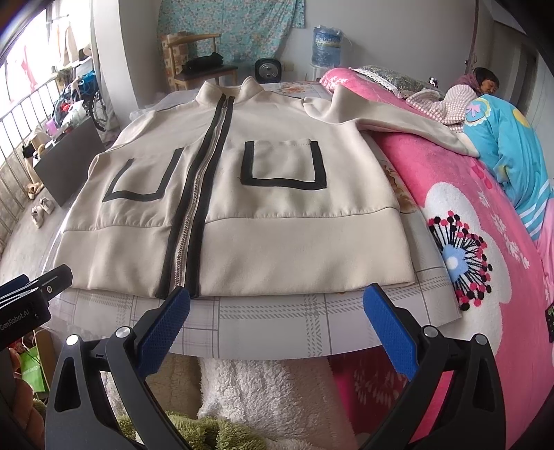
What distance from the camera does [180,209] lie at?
0.26m

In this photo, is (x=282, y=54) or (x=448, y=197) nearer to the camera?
(x=448, y=197)

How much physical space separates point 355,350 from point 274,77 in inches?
79.42

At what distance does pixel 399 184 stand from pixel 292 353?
26.7 cm

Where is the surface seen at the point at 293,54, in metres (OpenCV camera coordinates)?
(0.177, -1.631, 1.493)

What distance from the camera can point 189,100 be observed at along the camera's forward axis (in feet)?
1.79

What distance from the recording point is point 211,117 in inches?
16.16

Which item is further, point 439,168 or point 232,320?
point 439,168

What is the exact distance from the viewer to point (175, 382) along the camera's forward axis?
0.16 meters

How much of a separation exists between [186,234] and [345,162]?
23.8cm

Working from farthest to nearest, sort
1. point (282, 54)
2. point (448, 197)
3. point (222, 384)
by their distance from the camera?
point (282, 54) > point (448, 197) > point (222, 384)

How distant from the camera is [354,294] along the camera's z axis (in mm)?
197

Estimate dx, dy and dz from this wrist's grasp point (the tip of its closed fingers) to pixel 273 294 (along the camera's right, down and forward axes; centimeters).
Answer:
(-0.2, 2.5, 6.4)

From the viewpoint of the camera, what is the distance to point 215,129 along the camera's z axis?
1.214ft

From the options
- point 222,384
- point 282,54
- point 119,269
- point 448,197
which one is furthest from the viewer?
point 282,54

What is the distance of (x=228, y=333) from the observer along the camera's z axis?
174mm

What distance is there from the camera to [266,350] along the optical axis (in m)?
0.17

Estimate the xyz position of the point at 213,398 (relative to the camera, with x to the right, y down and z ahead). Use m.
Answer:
(-0.061, 0.167, 0.155)

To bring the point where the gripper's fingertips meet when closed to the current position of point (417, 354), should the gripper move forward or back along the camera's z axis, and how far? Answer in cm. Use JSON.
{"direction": "back", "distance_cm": 7.3}

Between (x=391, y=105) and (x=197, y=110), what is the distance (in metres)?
0.49

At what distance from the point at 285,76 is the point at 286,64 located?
0.435ft

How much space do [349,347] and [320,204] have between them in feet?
0.54

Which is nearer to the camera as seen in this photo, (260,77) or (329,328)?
(329,328)

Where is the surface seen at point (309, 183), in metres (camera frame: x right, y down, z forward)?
(0.046, -0.060, 0.273)

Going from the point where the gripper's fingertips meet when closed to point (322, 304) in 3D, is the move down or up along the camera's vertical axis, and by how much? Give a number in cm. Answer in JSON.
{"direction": "down", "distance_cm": 3.5}

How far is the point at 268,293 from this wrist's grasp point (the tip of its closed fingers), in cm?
6.8

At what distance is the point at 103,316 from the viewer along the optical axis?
6.61 inches
